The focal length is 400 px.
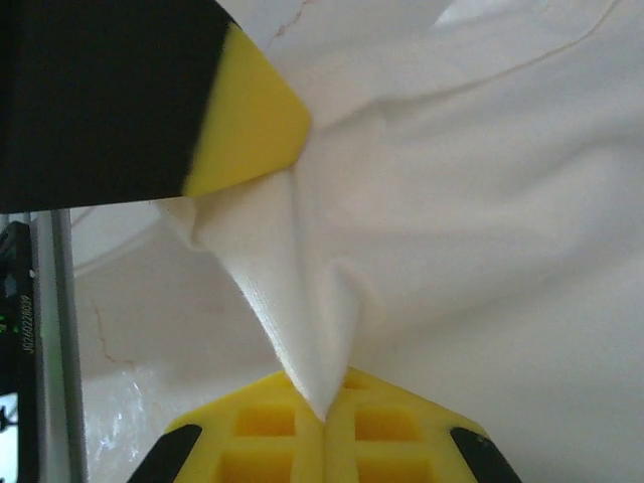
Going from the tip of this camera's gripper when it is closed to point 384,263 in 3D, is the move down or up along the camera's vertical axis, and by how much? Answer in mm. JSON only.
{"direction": "up", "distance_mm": 26}

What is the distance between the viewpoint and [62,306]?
24.6 centimetres

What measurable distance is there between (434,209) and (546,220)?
0.03 m

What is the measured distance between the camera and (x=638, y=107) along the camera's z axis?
11.7 cm

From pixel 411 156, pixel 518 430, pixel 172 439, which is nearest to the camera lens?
pixel 172 439

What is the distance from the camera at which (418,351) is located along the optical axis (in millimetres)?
124

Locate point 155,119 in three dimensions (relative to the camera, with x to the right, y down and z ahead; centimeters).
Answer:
(-3.1, -2.3, 7.4)

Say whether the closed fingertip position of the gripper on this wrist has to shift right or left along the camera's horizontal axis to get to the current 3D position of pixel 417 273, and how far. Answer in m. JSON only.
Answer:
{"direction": "right", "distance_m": 0.030}

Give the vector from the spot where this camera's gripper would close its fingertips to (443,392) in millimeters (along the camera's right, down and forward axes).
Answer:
(35, 12, 23)

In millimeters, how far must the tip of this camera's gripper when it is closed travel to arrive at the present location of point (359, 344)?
40

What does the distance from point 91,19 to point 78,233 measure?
0.23 meters

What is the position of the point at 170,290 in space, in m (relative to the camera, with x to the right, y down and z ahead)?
(-0.075, 0.024, 0.197)

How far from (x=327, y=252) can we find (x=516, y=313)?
0.06 metres

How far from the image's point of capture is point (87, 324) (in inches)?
8.88

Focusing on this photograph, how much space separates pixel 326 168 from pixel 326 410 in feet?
0.36

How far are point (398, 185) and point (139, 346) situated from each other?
149 millimetres

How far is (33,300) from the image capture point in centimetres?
26.7

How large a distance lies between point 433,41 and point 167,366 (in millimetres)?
183

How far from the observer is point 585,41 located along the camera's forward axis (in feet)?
0.43

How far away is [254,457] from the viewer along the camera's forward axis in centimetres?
5.9

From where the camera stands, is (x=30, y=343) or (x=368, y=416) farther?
(x=30, y=343)

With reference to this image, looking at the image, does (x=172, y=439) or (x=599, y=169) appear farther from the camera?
(x=599, y=169)

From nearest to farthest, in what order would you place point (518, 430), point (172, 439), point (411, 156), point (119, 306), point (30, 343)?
point (172, 439) < point (518, 430) < point (411, 156) < point (119, 306) < point (30, 343)

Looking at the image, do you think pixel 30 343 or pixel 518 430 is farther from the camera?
pixel 30 343

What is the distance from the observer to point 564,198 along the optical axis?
0.378ft

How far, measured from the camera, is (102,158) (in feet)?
0.24

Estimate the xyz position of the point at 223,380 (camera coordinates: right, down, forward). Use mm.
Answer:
(-40, 57, 163)
